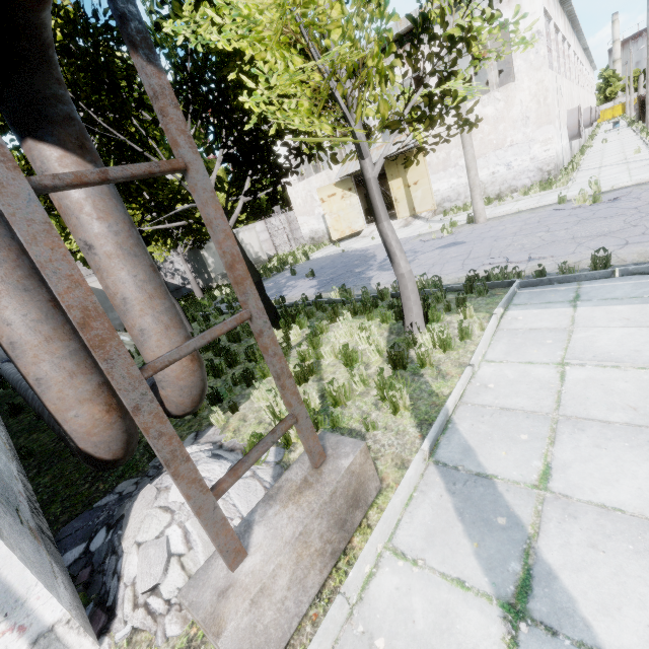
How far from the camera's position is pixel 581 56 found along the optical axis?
115ft

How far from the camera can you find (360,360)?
19.8 ft

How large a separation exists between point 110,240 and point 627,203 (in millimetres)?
13106

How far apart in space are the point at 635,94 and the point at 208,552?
114920mm

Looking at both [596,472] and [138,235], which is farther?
[138,235]

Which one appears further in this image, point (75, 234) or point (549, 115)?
point (549, 115)

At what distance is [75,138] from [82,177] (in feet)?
6.49

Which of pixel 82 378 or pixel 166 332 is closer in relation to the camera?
pixel 82 378

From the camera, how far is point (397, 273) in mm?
6055

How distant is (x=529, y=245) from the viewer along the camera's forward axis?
8.96m

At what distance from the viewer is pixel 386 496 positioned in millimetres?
3193

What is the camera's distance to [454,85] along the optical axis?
558cm

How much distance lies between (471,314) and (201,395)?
4.84 metres

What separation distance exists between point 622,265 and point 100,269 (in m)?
8.34

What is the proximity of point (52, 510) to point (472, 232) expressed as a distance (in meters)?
14.4

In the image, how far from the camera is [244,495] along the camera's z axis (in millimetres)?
3613

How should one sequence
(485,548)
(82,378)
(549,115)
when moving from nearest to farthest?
(485,548) → (82,378) → (549,115)

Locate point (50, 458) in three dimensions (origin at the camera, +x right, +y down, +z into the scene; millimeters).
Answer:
(-5561, 2724, 6578)

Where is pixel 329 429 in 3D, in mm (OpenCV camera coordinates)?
(63, 1443, 4461)

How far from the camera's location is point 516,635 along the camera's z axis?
6.54 feet

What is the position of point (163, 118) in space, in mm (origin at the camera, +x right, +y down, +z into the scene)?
(-1024, -1314, 2066)

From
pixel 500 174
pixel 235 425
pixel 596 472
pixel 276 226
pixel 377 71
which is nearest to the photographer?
pixel 596 472

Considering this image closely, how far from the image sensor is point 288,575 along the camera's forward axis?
2.36 meters
